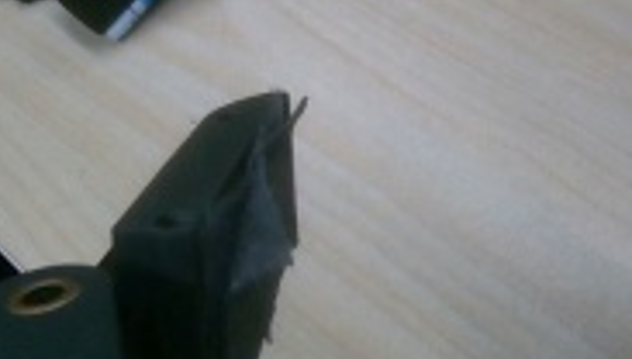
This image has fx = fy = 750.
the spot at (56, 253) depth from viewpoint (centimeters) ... 15.4
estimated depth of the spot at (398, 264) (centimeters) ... 13.7
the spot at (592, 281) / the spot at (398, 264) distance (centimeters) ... 3.4
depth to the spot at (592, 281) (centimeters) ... 12.7
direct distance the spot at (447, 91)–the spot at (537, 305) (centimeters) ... 4.6
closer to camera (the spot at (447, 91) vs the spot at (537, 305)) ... spot at (537, 305)
